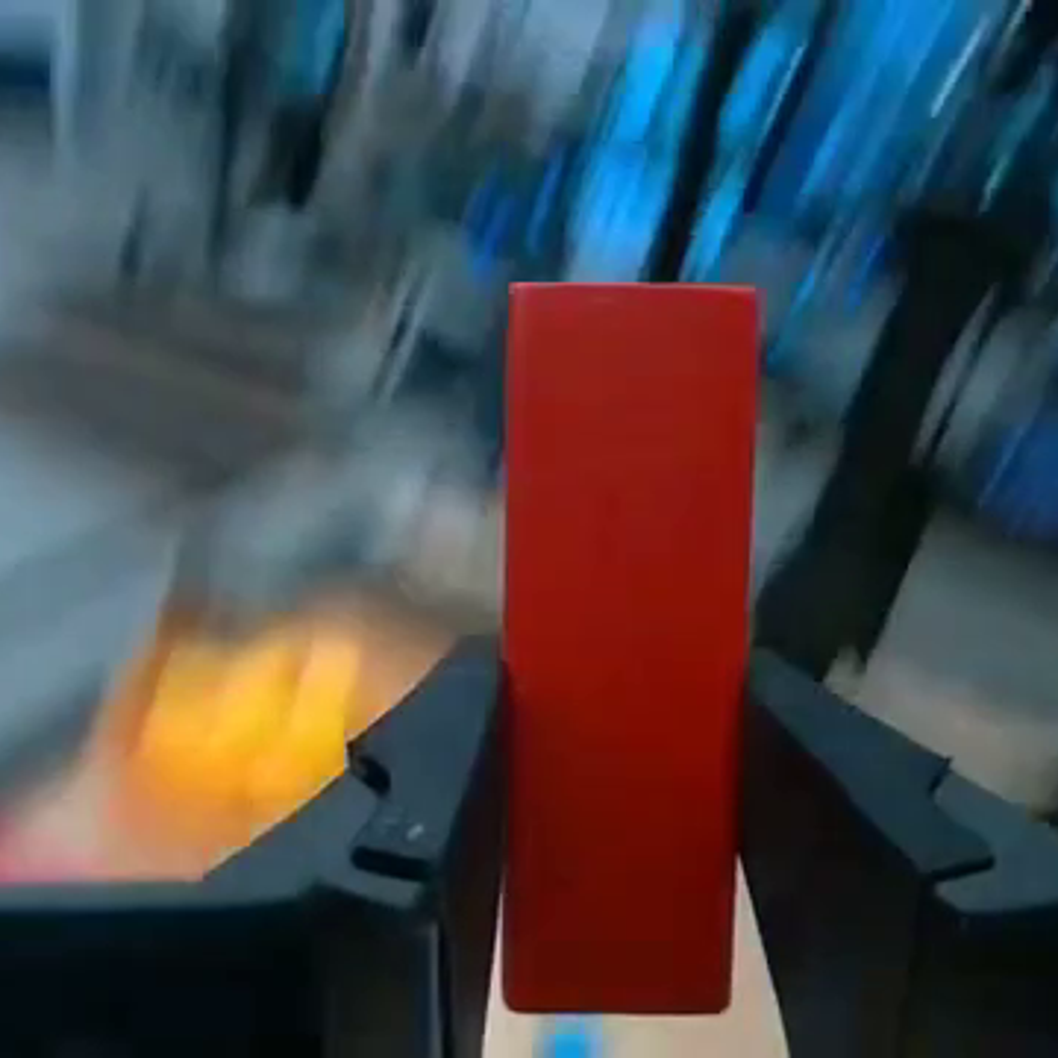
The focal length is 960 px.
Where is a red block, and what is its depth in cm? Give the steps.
Pixel: (624, 636)
Edge pixels: (504, 644), (748, 650)
Size in the image = √((748 - 504)² + (650 - 644)²) = 244 px
Real size ≈ 2.3 cm
Distance from the camera = focal length · real size / size in the image = 960 · 2.3 / 244 = 9.0 cm
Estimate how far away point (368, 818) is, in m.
0.067
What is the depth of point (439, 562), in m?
0.832
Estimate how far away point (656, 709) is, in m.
0.091
